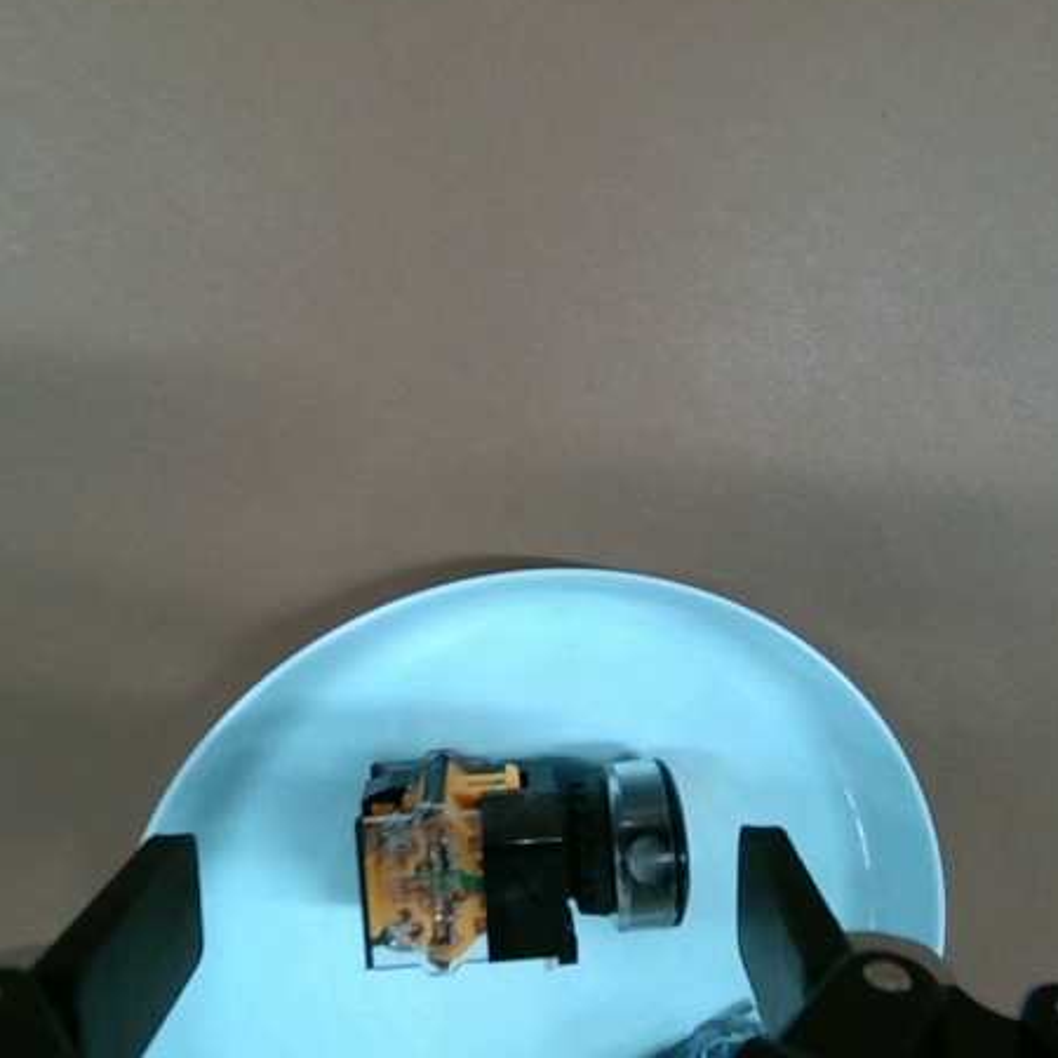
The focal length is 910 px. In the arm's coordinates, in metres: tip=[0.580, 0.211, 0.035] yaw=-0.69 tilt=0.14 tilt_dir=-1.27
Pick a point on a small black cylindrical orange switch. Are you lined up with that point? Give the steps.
Small black cylindrical orange switch: pixel (509, 859)
Where the gripper would land: (468, 788)
Gap right in the image ≈ 0.008 m
Gap up in the image ≈ -0.011 m
Image right, in the arm's axes = (cos(yaw), sin(yaw)) = (cos(-0.69), sin(-0.69)) = (0.771, -0.637)
Image up, in the arm's axes = (-sin(yaw), cos(yaw)) = (0.637, 0.771)
Move = gap right * image right + gap up * image up = 0.008 * (0.771, -0.637) + (-0.011) * (0.637, 0.771) = (-0.001, -0.014) m
New position = tip + move = (0.580, 0.211) + (-0.001, -0.014) = (0.579, 0.197) m
Length of the move = sqrt((-0.001)^2 + (-0.014)^2) = 0.014 m
Lined up (within 0.02 m)? 0.014 < 0.02, so yes
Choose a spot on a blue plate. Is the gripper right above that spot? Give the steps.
Blue plate: pixel (807, 706)
Where the gripper would land: (468, 788)
Gap right in the image ≈ 0.078 m
Gap up in the image ≈ 0.008 m
Image right, in the arm's axes = (cos(yaw), sin(yaw)) = (cos(-0.69), sin(-0.69)) = (0.771, -0.637)
Image up, in the arm's axes = (-sin(yaw), cos(yaw)) = (0.637, 0.771)
Move = gap right * image right + gap up * image up = 0.078 * (0.771, -0.637) + 0.008 * (0.637, 0.771) = (0.065, -0.044) m
New position = tip + move = (0.580, 0.211) + (0.065, -0.044) = (0.645, 0.167) m
Length of the move = sqrt(0.065^2 + (-0.044)^2) = 0.078 m
Lined up (within 0.02 m)? 0.078 >= 0.02, so no
